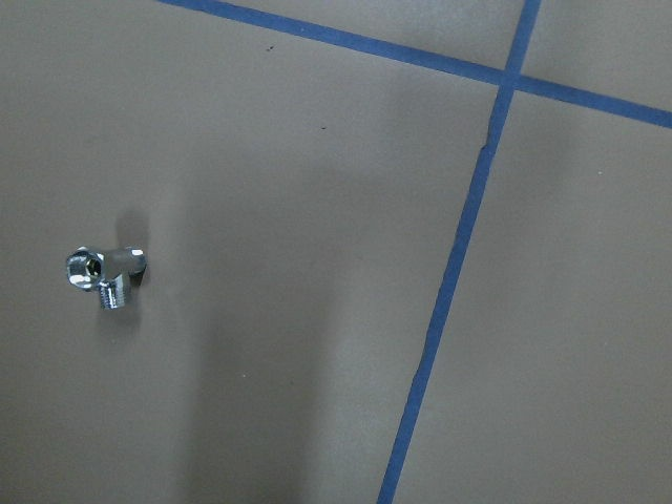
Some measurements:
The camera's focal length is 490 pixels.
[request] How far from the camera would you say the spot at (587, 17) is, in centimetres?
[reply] 31.1 cm.
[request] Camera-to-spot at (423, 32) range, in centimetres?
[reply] 32.0 cm.
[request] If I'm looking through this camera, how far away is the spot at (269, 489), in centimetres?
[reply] 34.4 cm.
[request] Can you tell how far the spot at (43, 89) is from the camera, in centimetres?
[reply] 34.3 cm.
